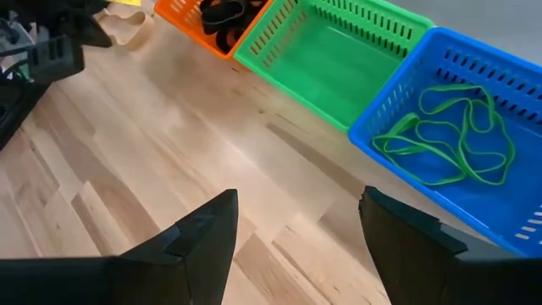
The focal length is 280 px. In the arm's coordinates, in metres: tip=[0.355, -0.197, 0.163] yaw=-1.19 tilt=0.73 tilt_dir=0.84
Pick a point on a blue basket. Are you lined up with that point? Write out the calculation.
Blue basket: at (474, 135)
Where the gripper would land if lowered straight down: (354, 220)
Gap right in the picture ≈ 0.106 m
Gap up in the picture ≈ 0.069 m
Picture right, in the arm's axes = (cos(yaw), sin(yaw)) = (cos(-1.19), sin(-1.19)) = (0.372, -0.928)
Picture up, in the arm's axes = (-sin(yaw), cos(yaw)) = (0.928, 0.372)
Move = gap right * picture right + gap up * picture up = 0.106 * (0.372, -0.928) + 0.069 * (0.928, 0.372) = (0.103, -0.073) m
New position = tip + move = (0.355, -0.197) + (0.103, -0.073) = (0.458, -0.270) m
Length of the move = sqrt(0.103^2 + (-0.073)^2) = 0.126 m
Lined up (within 0.02 m)? 0.126 >= 0.02, so no
